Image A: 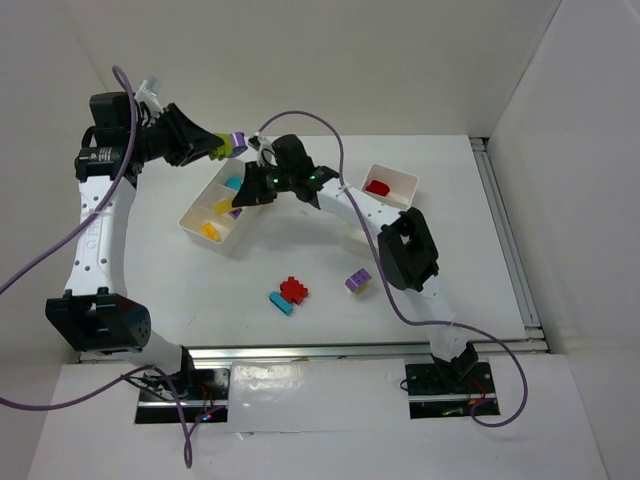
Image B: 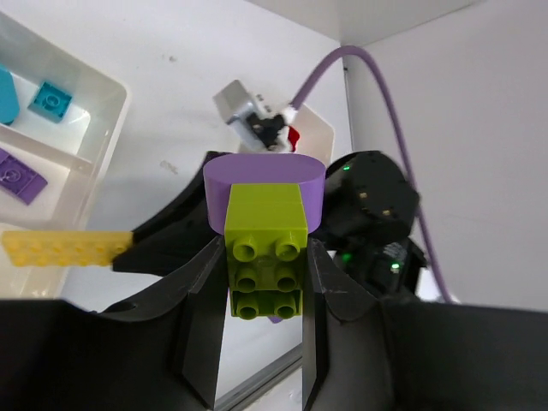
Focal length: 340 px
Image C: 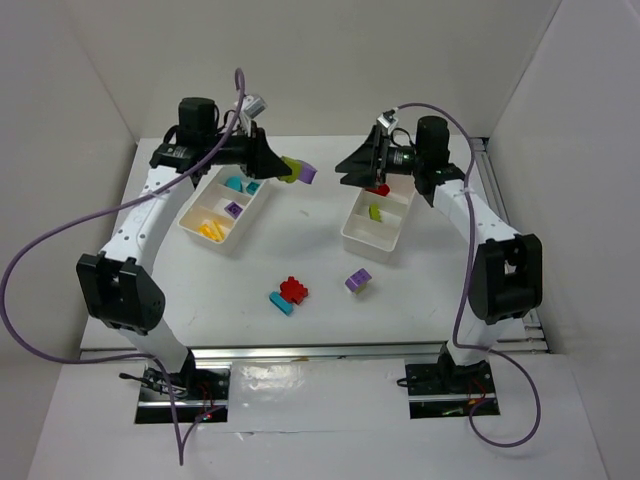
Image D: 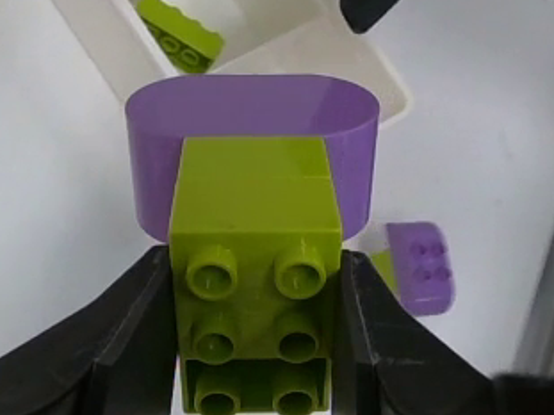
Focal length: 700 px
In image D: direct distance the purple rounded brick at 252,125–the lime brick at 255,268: 1.8 in
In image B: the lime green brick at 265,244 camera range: 5.1 in
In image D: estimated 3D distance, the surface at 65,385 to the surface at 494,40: 25.3 in
